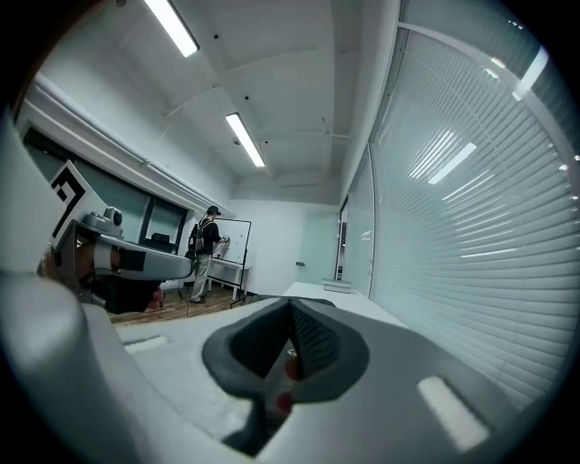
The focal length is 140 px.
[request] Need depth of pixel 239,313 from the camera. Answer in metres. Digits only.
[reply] 0.08
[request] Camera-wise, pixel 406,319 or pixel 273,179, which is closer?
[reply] pixel 406,319
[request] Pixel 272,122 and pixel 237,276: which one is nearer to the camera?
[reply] pixel 272,122
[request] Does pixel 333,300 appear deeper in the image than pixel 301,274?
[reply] no
